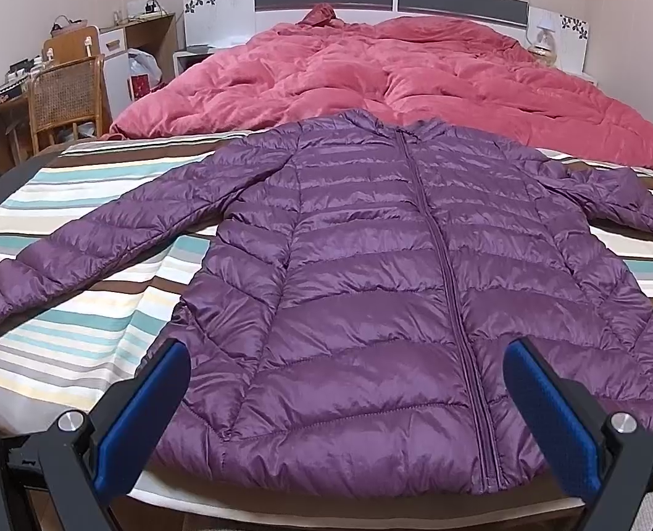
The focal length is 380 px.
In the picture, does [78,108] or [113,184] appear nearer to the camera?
[113,184]

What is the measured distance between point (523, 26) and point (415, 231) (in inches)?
99.10

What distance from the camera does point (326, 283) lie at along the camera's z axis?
0.301m

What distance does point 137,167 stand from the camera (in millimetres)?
560

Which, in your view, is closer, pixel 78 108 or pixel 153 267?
pixel 153 267

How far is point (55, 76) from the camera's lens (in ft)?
3.689

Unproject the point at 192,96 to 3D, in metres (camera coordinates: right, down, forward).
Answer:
(-0.355, -0.434, 0.880)

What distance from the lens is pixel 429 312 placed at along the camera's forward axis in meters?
0.274

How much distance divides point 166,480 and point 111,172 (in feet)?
1.691

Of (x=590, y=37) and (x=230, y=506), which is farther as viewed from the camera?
(x=590, y=37)

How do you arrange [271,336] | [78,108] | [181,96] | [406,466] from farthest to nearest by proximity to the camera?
[78,108], [181,96], [271,336], [406,466]

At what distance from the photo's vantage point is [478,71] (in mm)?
1045

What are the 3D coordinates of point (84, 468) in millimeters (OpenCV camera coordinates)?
(-48, 41, 56)

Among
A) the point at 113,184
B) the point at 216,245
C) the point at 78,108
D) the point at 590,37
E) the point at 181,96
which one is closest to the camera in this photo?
the point at 216,245

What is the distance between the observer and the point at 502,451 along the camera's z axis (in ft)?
0.586

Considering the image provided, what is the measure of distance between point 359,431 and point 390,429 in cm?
1.7

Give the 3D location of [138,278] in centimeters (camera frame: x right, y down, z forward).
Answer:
(-18.9, 1.6, 35.0)

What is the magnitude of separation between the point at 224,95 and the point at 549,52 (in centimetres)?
226.6

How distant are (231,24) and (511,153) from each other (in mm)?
2328

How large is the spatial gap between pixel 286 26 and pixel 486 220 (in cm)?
173.4

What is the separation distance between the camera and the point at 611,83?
5.680ft

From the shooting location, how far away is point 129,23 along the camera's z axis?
1.777 meters

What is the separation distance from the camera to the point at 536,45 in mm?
1965
